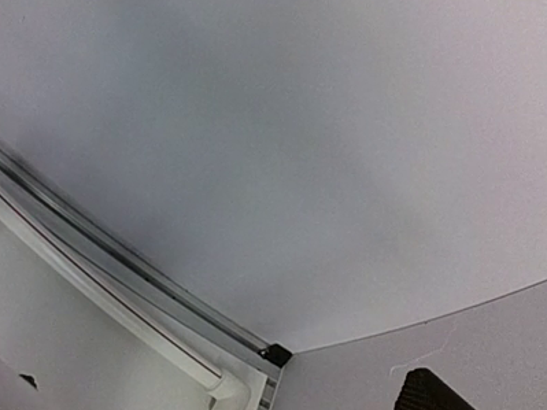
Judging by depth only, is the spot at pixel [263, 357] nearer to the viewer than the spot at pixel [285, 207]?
No.
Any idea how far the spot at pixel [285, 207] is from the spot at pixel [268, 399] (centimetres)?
29.0 cm.
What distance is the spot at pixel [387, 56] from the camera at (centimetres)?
27.5 cm.
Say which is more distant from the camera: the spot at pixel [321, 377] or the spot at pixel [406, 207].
The spot at pixel [321, 377].
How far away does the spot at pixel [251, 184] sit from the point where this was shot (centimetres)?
39.1 cm.
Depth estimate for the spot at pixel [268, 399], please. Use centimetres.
55.9 cm.
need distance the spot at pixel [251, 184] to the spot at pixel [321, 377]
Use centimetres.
28.1 cm.
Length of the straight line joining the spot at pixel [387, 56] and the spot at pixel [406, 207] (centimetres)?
13.1 cm.
